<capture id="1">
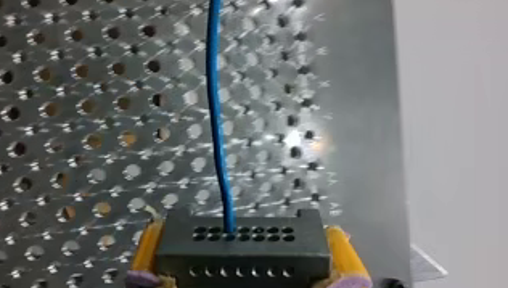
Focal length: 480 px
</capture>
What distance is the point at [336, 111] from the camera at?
Somewhere near 305 millimeters.
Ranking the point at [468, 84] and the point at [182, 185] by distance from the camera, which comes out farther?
The point at [468, 84] lies farther out.
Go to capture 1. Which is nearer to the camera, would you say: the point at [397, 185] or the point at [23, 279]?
The point at [23, 279] is nearer.
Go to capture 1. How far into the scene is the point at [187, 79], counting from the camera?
Around 285 millimeters.
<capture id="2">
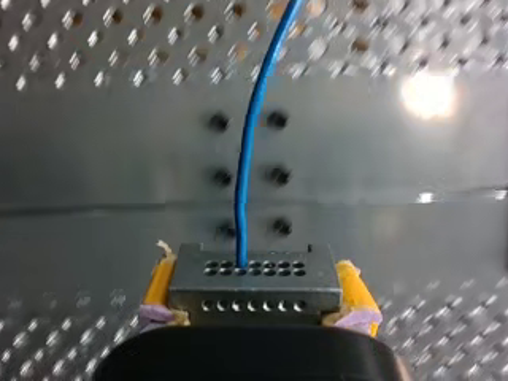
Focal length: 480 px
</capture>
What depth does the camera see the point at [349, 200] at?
I'd estimate 260 millimeters.
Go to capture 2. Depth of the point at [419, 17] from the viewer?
The point at [419, 17] sits about 238 millimeters away.
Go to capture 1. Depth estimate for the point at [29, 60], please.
267 millimeters.
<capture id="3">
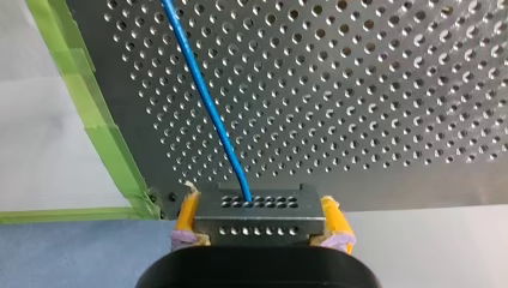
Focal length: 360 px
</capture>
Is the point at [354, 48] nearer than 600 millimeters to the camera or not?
yep
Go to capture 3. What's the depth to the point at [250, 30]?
Around 322 millimeters.
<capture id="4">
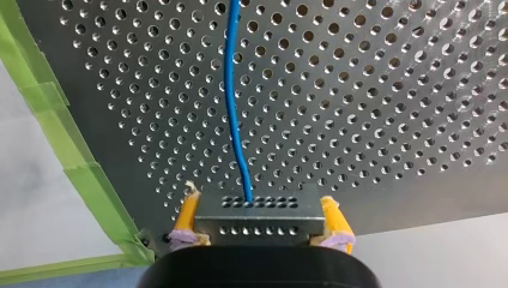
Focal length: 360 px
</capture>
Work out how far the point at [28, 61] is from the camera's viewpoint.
Depth: 324 millimeters.
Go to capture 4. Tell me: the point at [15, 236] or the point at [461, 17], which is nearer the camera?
The closer one is the point at [461, 17].
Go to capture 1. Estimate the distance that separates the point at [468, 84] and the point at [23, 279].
309 millimeters
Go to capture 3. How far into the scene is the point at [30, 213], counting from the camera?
It's 550 millimeters away.
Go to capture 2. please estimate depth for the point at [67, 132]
It's 250 millimeters away.
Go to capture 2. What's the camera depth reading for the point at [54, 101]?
It's 246 millimeters away.
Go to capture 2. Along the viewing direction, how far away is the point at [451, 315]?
I'd say 277 millimeters.
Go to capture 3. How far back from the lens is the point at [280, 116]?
369 millimeters.
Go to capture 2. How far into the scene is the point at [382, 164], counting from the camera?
I'd say 255 millimeters.
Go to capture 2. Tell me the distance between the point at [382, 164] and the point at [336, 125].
32 millimeters or so.
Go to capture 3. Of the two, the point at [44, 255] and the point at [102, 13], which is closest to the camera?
Pretty sure it's the point at [102, 13].
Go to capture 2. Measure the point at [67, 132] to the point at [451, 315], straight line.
Straight line: 237 millimeters.
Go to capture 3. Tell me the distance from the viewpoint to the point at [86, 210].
That's 524 millimeters.
